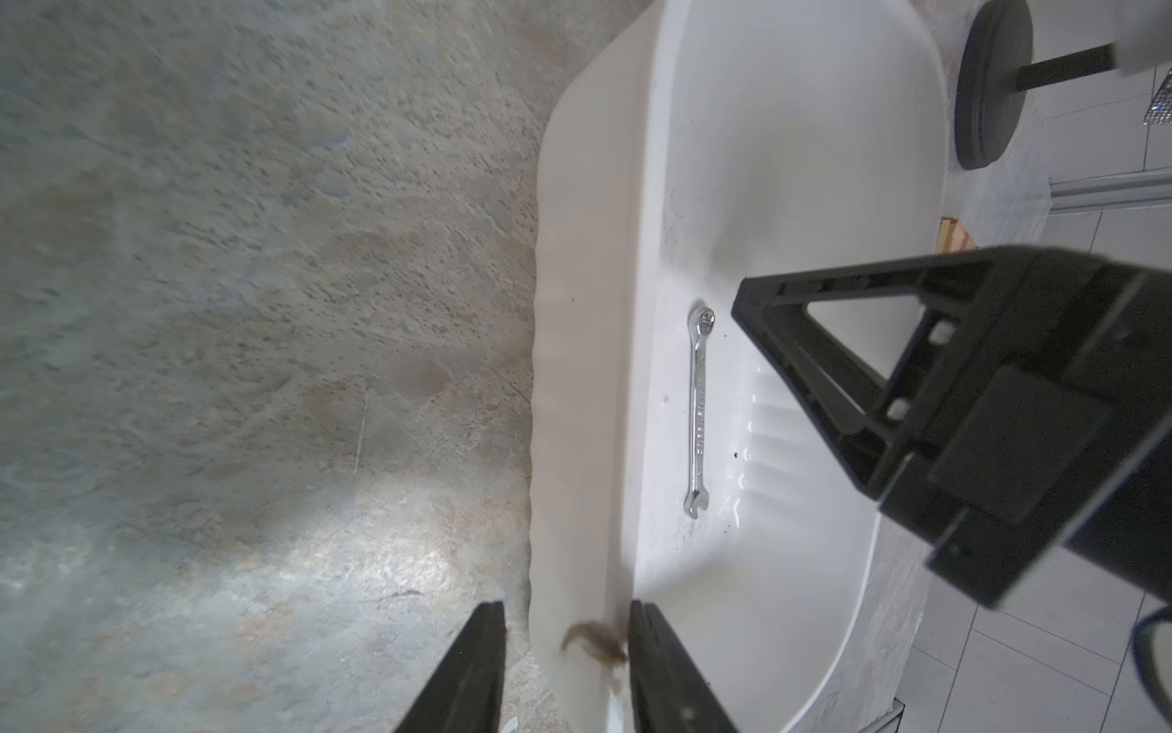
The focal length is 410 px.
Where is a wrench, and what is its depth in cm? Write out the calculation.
Pixel: (699, 412)
Opposite edges: (694, 518), (702, 302)
Span in pixels = sqrt((702 - 694)^2 + (518 - 302)^2) = 216 px
Real span: about 9.5 cm
Depth = focal length * real span / span in pixels = 410 * 9.5 / 216 = 18.0 cm
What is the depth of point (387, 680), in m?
0.134
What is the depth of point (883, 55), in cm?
12.6
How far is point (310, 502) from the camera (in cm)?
11.2
